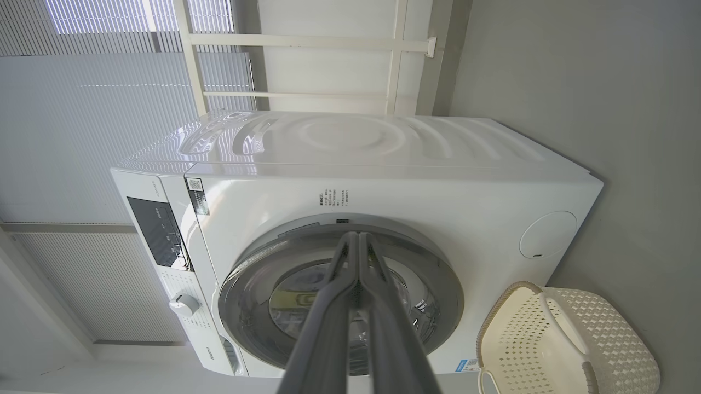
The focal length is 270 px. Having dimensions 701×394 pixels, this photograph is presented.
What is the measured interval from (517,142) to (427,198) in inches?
11.29

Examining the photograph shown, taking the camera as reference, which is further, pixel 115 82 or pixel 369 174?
pixel 115 82

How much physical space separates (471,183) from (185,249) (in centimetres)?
46.9

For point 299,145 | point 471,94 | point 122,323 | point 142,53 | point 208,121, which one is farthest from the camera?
point 122,323

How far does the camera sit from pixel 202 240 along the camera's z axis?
0.433m

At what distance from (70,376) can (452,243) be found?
2.696 meters

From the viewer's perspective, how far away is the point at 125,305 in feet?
5.654

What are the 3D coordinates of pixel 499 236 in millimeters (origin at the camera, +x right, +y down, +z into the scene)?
(251, 67, 443)

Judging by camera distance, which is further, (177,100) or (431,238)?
(177,100)

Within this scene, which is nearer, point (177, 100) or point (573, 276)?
point (573, 276)

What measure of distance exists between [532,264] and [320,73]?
0.948m

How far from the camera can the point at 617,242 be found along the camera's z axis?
1.349ft

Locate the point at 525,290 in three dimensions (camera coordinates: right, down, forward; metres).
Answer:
(0.314, 0.169, 0.468)

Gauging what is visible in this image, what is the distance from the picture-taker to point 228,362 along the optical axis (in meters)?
0.624

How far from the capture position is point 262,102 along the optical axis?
1096 millimetres

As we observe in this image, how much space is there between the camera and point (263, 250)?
0.391 m

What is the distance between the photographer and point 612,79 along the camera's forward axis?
41.2 cm

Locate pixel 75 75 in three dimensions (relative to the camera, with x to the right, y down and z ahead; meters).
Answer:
(-1.118, -0.495, 1.034)

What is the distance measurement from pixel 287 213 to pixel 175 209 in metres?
0.172

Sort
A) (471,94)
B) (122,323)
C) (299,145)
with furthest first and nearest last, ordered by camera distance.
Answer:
(122,323) > (471,94) > (299,145)

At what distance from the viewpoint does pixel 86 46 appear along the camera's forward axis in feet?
3.240

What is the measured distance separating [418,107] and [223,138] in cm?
85.9

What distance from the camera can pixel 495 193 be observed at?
1.314 ft
